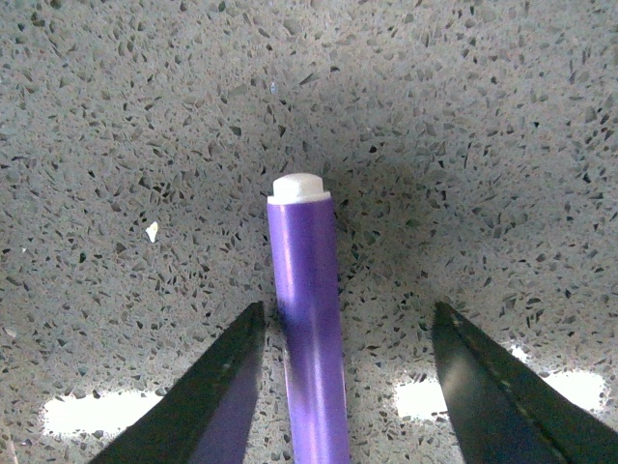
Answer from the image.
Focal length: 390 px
How far off is the surface at x=279, y=428 from the surface at x=464, y=230?
(A) 11 inches
(B) 3 inches
(C) 21 inches
(D) 6 inches
Answer: (B) 3 inches
depth of the surface at x=279, y=428
(A) 4 inches
(B) 2 inches
Answer: (A) 4 inches
Measure the straight-line distance from the surface at x=255, y=16 to the surface at x=413, y=183.
(A) 4 inches
(B) 2 inches
Answer: (B) 2 inches
